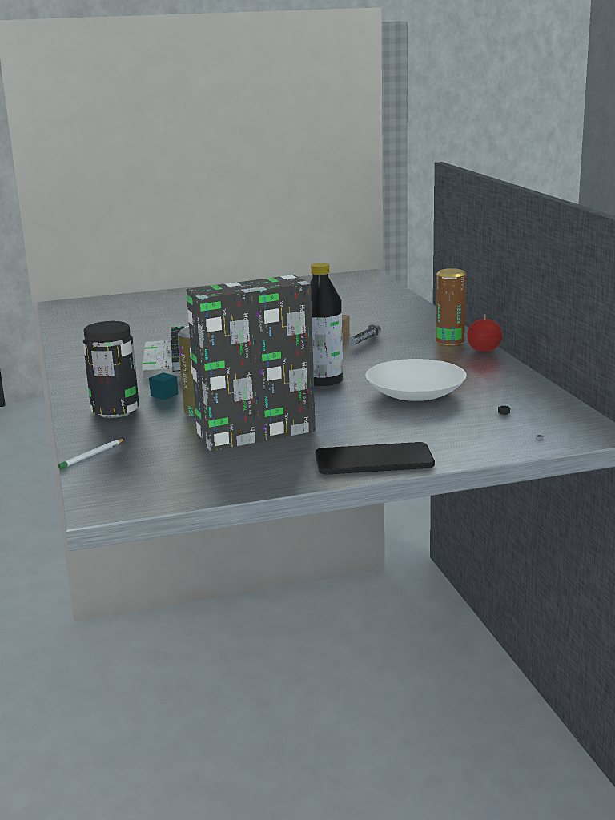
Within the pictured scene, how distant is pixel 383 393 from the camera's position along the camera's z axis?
64.00 inches

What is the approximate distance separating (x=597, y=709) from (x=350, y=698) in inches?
20.98

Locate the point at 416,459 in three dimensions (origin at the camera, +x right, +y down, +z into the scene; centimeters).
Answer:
(14.8, 6.6, 139.6)

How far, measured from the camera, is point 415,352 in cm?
185.6

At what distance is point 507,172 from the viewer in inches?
208.14

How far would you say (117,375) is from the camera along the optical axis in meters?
1.57

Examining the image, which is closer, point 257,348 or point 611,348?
point 257,348

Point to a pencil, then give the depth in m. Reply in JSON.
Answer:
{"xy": [90, 453], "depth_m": 1.457}

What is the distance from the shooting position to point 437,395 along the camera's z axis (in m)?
1.59

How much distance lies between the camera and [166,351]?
6.107 feet

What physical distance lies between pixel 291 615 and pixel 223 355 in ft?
4.21

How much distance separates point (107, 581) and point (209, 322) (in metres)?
1.33

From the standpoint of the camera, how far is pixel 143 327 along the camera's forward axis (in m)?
2.06

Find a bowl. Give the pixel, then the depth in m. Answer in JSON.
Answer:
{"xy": [416, 379], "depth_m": 1.705}

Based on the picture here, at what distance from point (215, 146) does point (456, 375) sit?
0.91 metres

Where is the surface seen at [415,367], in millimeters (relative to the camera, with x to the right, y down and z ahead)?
(179, -71, 1718)

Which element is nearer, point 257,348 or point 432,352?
point 257,348

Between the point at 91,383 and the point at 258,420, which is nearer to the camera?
the point at 258,420

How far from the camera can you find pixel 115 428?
5.110 feet
